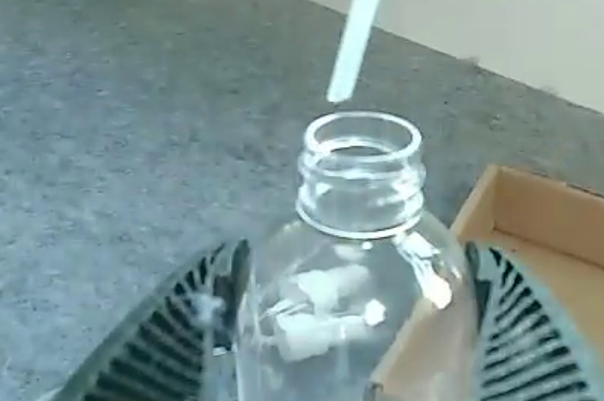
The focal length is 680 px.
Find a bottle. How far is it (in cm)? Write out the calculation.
Location: (356, 312)
Edges: (241, 301), (475, 301)
Span in pixels = 475 − 241 = 234 px
Real span ≈ 3.7 cm
Distance from the camera = focal length × real span / span in pixels = 680 × 3.7 / 234 = 10.8 cm
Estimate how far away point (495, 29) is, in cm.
51.1
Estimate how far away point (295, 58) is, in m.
0.512
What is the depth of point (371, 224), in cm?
10.4
